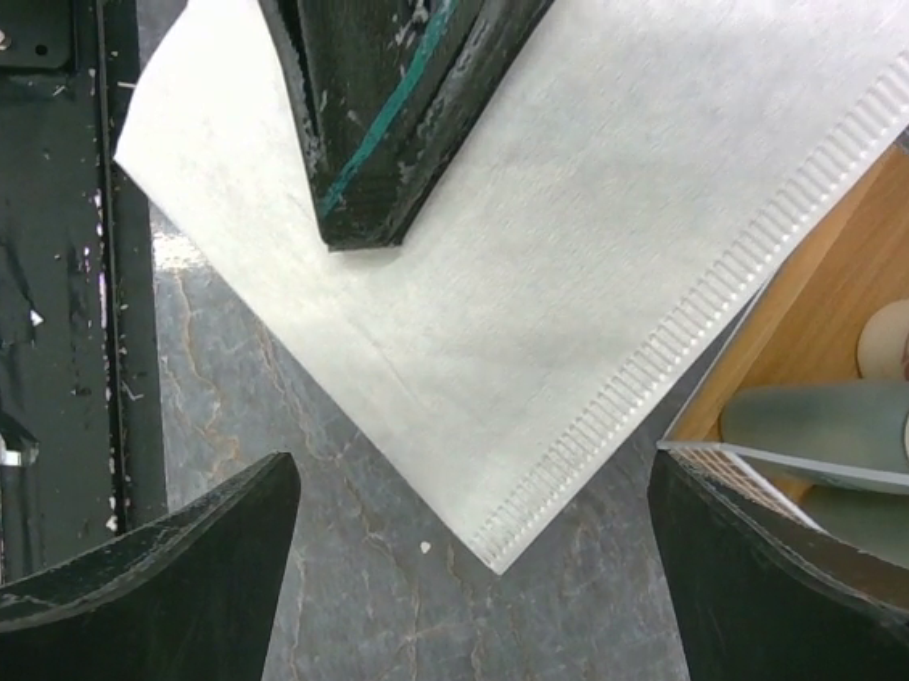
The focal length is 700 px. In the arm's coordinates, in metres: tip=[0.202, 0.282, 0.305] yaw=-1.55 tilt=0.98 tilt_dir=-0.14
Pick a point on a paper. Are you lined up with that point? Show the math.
Paper: pixel (691, 119)
Where the gripper would land if lowered straight down: (472, 469)
Gap right in the image: about 0.020 m
Gap up in the image: about 0.053 m
Image right, in the arm's axes = (cos(yaw), sin(yaw)) = (cos(-1.55), sin(-1.55)) = (0.021, -1.000)
Image up, in the arm's axes = (-sin(yaw), cos(yaw)) = (1.000, 0.021)
Move = gap right * image right + gap up * image up = 0.020 * (0.021, -1.000) + 0.053 * (1.000, 0.021) = (0.053, -0.019) m
New position = tip + move = (0.202, 0.282) + (0.053, -0.019) = (0.255, 0.263) m
Length of the move = sqrt(0.053^2 + (-0.019)^2) = 0.056 m
Lined up (within 0.02 m)? 0.056 >= 0.02, so no
